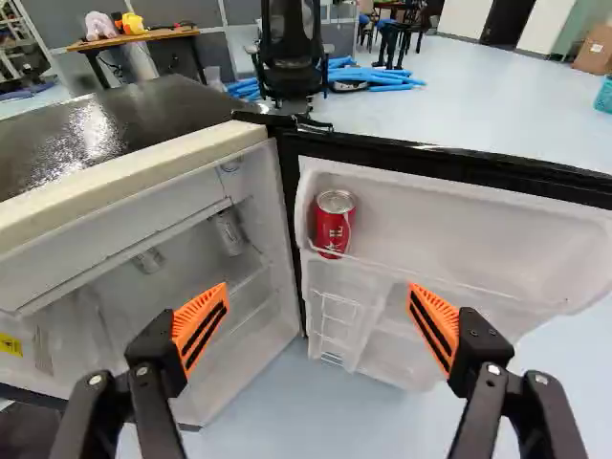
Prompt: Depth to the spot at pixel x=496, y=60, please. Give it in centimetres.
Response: Somewhere near 409.2cm.

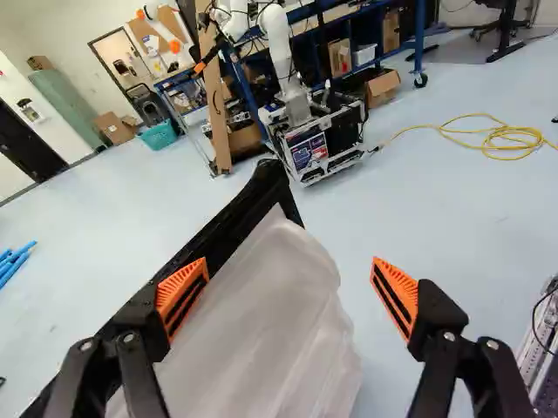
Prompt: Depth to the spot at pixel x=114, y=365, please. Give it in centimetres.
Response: Somewhere near 10.3cm.

